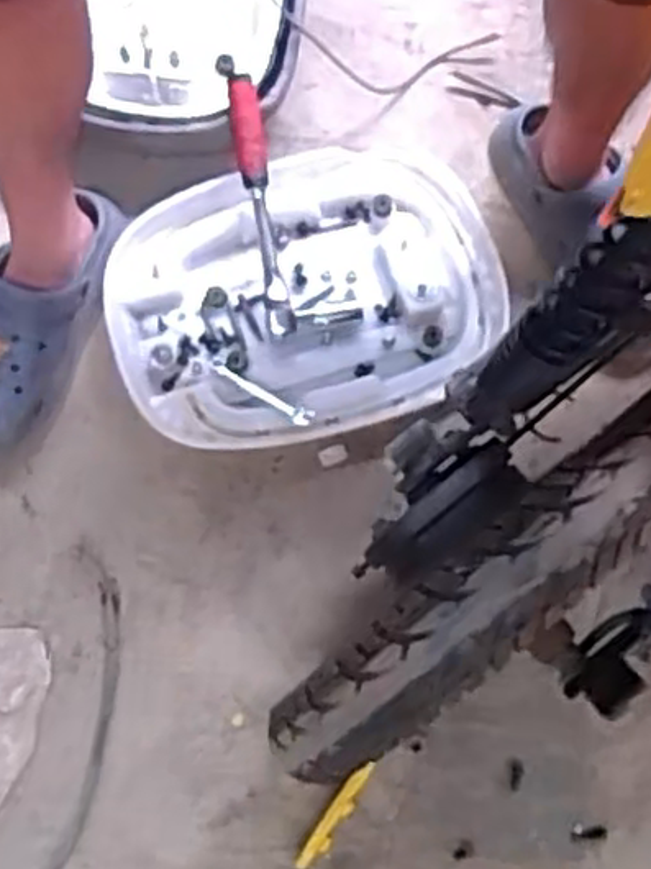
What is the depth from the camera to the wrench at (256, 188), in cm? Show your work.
Edge pixels: (239, 72), (280, 336)
True size across the view ≈ 24.4 cm
Apparent size = √((280 − 239)² + (336 − 72)²) = 267 px
Focal length ≈ 1060 px
Depth = focal length × true size ÷ apparent size = 1060 × 24.4 ÷ 267 = 96.9 cm
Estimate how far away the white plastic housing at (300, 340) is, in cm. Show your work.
Edge pixels: (101, 300), (508, 300)
True size across the view ≈ 38.4 cm
Apparent size = 508 − 101 = 407 px
Depth = focal length × true size ÷ apparent size = 1060 × 38.4 ÷ 407 = 100.0 cm
